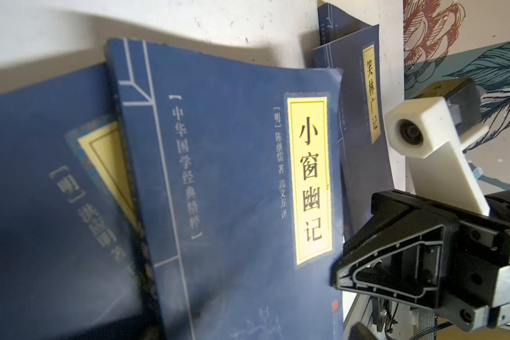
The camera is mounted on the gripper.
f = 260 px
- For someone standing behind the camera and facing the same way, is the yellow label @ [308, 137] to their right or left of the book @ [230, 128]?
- right
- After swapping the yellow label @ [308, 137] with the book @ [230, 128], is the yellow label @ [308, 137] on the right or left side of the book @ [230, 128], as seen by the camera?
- left
